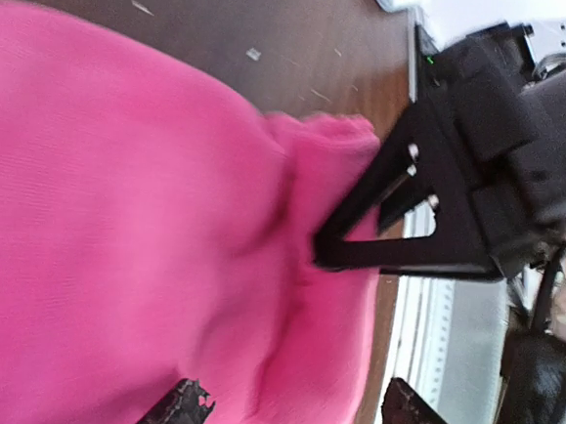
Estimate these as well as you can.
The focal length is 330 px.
Estimate how far from the lens the pink towel at (124, 229) is. Use a full sentence.
From the lens, the pink towel at (124, 229) is about 109 mm away.
The point at (67, 190) nearer to the lens than the point at (251, 383)? Reply YES or NO.
YES
Is the point at (112, 157) farther from the camera than the point at (459, 117)? Reply YES or NO.
YES
Can you tell how far the point at (289, 176) is from the camera? Use a full sentence.
Along the camera's viewing axis, the point at (289, 176) is 157 mm out.
distance from camera to the point at (433, 360)? Use a full sentence.
The point at (433, 360) sits 278 mm from the camera.
